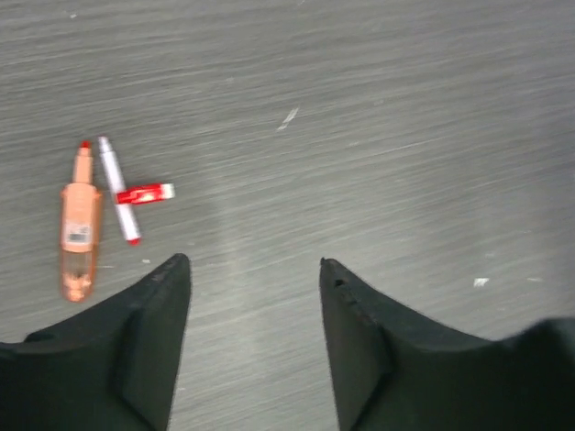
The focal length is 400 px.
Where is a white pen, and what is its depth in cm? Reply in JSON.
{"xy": [129, 226], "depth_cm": 29.3}
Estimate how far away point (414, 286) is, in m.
0.358
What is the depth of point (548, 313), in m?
0.395
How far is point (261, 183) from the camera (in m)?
0.321
